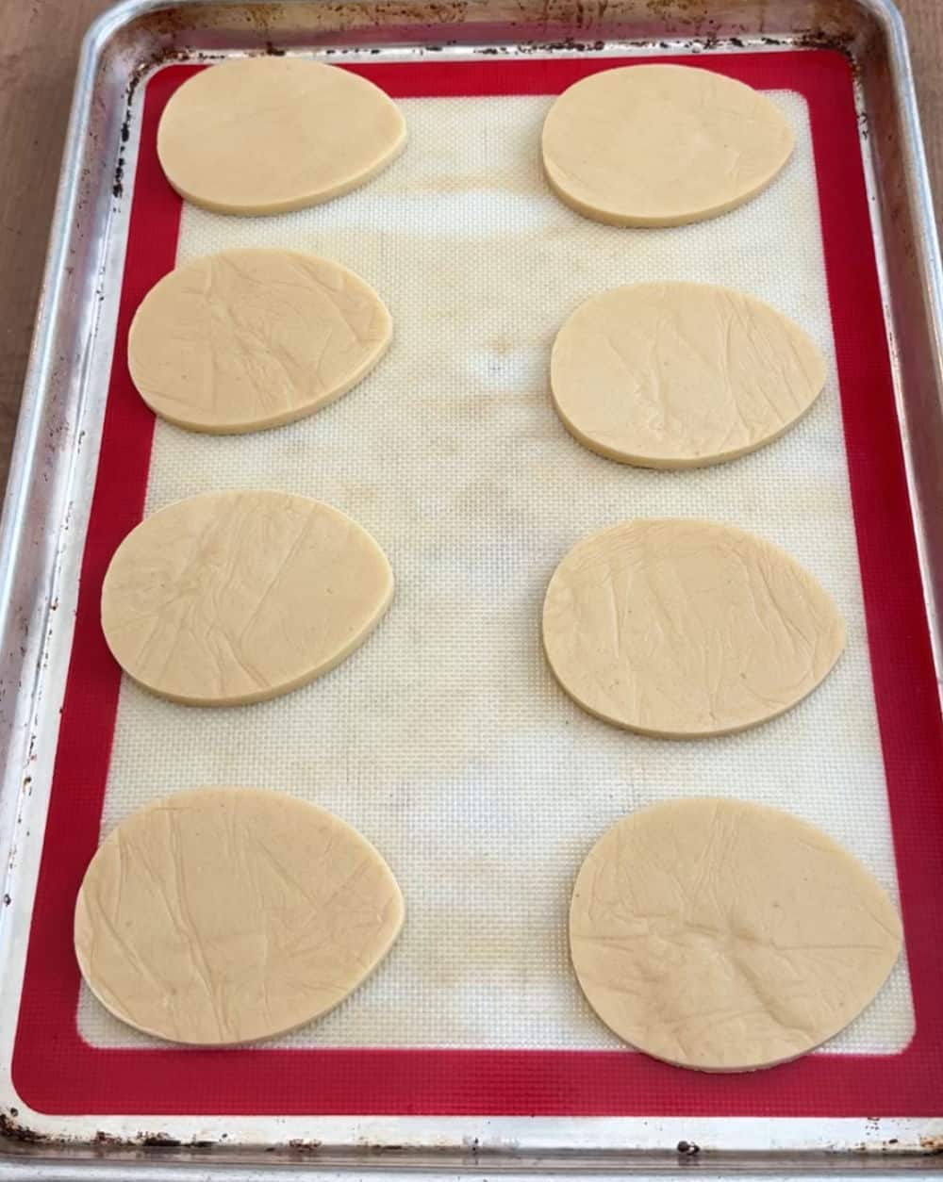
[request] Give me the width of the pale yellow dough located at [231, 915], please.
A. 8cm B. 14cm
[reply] A. 8cm
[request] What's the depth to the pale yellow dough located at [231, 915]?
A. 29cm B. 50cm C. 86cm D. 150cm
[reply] B. 50cm
